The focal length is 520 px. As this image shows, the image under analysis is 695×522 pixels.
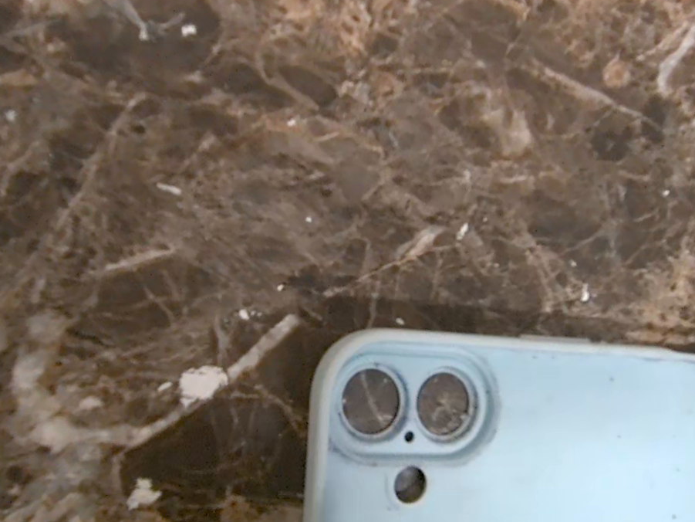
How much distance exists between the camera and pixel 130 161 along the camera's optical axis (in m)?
0.107

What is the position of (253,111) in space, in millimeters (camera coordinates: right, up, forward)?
(-21, 30, 116)

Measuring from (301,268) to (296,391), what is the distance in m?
0.025

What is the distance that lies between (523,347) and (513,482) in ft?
0.097

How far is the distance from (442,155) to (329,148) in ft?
0.091

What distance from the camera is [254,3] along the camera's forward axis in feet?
0.392

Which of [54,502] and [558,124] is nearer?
[54,502]

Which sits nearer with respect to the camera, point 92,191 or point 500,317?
point 92,191

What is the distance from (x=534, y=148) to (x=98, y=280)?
106mm

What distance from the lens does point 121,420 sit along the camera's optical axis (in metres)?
0.100

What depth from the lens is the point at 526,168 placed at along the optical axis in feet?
0.438

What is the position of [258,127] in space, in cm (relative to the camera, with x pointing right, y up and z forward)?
(-2.0, 2.7, 11.6)

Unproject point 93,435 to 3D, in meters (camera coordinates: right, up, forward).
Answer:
(-0.050, -0.032, 0.098)

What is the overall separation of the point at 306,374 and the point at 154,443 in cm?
3.4

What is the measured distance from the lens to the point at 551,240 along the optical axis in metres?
0.133

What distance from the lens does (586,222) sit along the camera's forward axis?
137mm

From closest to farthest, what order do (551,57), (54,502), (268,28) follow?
(54,502)
(268,28)
(551,57)

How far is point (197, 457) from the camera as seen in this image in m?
0.103

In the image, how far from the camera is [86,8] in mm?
109

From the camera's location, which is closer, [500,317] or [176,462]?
[176,462]

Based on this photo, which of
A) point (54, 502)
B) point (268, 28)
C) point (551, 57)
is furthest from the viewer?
point (551, 57)

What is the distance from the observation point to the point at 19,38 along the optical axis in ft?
0.344

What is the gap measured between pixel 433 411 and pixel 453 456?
1.1cm
